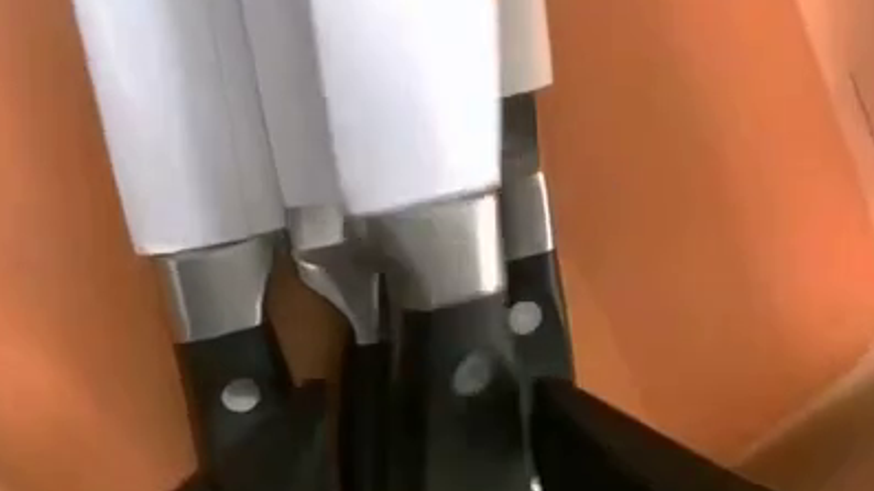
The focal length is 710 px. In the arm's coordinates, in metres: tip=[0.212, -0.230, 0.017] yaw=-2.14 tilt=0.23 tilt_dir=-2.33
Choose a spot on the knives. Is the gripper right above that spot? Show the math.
Knives: pixel (362, 172)
Going straight down, the gripper lands at: (444, 405)
Offset right in the picture ≈ -0.015 m
Offset up in the picture ≈ 0.040 m
Picture right, in the arm's axes = (cos(yaw), sin(yaw)) = (cos(-2.14), sin(-2.14)) = (-0.539, -0.842)
Picture up, in the arm's axes = (-sin(yaw), cos(yaw)) = (0.842, -0.539)
Move = offset right · picture right + offset up · picture up = -0.015 · (-0.539, -0.842) + 0.040 · (0.842, -0.539) = (0.042, -0.009) m
New position = tip + move = (0.212, -0.230) + (0.042, -0.009) = (0.254, -0.239) m
Distance to move = √(0.042² + (-0.009)²) = 0.043 m
Lined up (within 0.02 m)? 0.043 ≥ 0.02, so no
